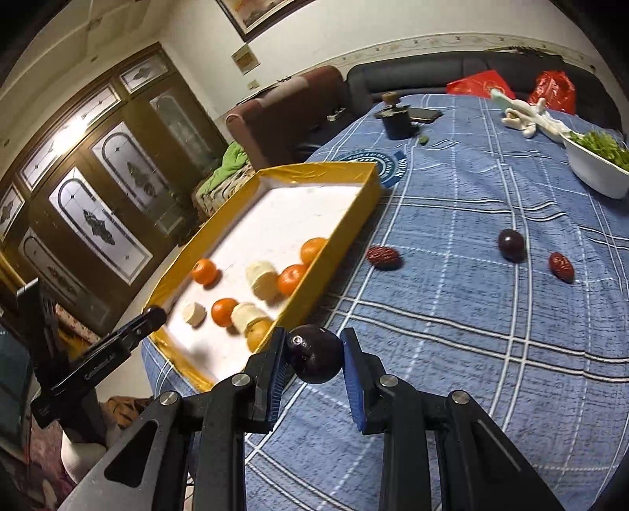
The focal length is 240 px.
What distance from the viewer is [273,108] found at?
1139 millimetres

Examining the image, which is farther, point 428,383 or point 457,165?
point 457,165

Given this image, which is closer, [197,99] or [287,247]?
[287,247]

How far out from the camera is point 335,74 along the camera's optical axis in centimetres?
134.9

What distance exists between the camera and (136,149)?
79.46 inches

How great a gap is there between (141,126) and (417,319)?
3282mm

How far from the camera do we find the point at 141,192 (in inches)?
88.06

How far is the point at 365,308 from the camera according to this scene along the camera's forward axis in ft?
0.67

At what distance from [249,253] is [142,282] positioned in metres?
2.96

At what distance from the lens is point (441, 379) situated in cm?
13.8

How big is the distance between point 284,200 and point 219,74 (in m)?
2.83

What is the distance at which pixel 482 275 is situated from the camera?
169 millimetres

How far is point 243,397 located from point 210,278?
259 millimetres

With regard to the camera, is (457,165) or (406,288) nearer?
(406,288)

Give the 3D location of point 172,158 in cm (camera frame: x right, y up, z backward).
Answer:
(-172.3, 141.2, -240.8)

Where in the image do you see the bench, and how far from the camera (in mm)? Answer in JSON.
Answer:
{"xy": [452, 315], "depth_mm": 163}

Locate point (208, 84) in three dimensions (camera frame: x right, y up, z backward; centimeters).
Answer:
(-126.7, 233.0, -212.9)

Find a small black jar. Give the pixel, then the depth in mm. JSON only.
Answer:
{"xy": [397, 118], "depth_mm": 356}

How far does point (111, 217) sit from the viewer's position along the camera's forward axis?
6.651 feet
